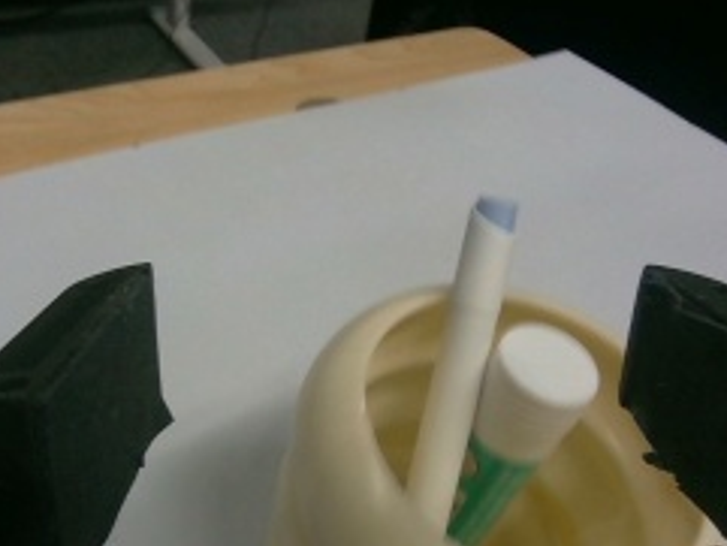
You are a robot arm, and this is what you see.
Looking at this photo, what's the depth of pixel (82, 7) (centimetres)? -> 183.0 cm
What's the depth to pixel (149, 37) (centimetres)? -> 179.2 cm
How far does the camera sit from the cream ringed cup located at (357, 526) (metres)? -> 0.127 m
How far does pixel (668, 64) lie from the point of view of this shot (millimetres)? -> 901 mm
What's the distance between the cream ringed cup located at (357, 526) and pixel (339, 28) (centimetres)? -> 213.0 cm
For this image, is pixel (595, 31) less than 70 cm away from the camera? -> No
